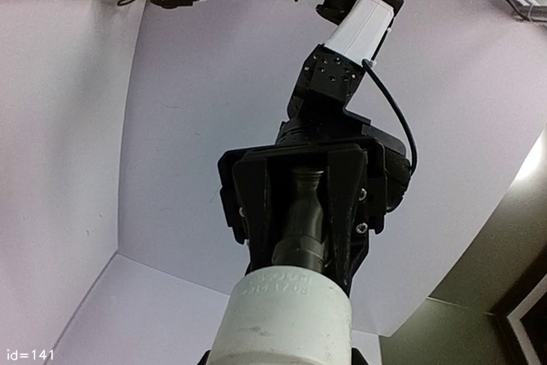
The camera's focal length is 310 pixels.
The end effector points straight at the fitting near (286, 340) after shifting 0.2 cm to the left and 2.8 cm up.
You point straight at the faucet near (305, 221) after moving 0.7 cm to the right and 2.5 cm up.
